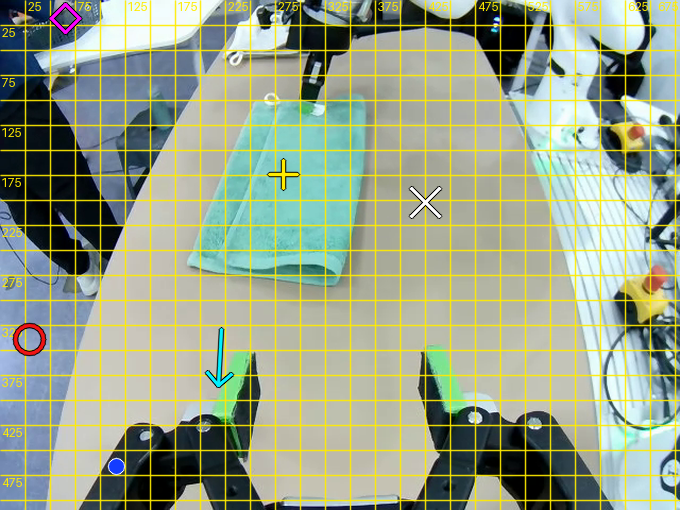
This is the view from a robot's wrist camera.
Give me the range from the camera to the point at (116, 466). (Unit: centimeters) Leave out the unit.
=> 7.6
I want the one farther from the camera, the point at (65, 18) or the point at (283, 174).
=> point at (65, 18)
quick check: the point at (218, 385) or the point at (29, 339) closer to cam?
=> point at (218, 385)
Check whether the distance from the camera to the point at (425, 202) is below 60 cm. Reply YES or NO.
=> YES
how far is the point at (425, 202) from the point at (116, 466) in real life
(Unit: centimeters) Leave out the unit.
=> 47.7
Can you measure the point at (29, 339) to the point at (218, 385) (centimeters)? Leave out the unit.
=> 150.7
